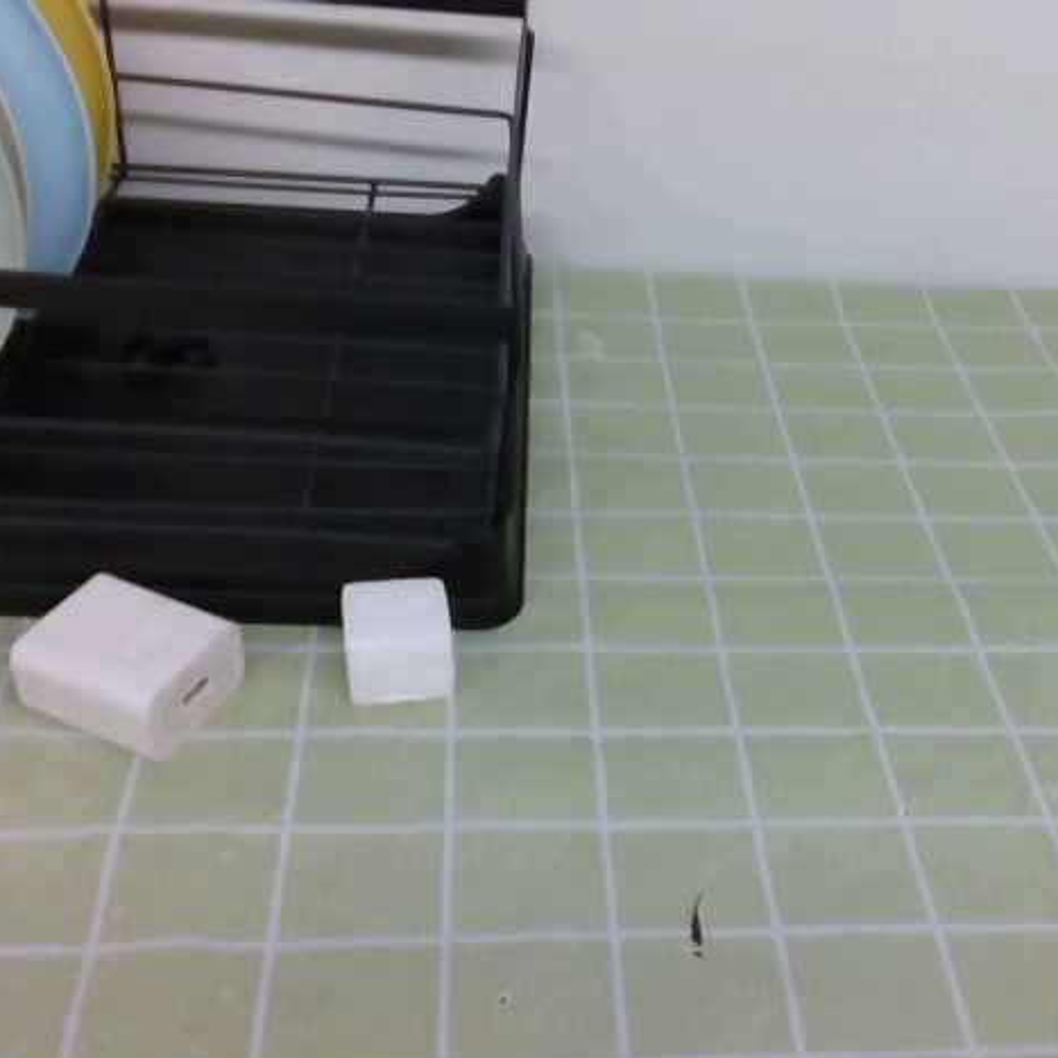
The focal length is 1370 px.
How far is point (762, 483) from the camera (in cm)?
58.3
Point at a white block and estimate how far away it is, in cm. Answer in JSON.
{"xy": [132, 667], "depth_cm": 42.8}
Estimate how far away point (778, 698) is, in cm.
48.6
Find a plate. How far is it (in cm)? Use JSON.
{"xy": [12, 35], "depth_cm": 48.5}
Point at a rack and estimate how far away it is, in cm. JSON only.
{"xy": [263, 406], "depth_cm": 55.6}
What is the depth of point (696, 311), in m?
0.69
